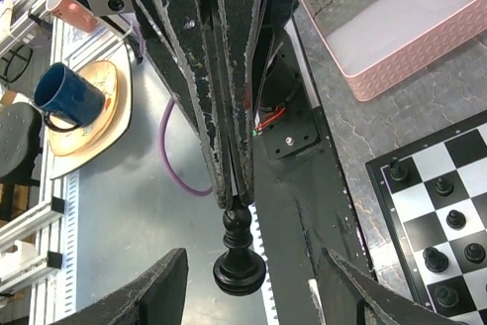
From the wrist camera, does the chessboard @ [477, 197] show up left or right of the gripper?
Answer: Right
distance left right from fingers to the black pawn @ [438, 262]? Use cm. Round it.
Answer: 16 cm right
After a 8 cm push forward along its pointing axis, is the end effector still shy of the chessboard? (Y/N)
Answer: Y
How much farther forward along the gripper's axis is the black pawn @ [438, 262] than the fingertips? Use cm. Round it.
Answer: 9 cm
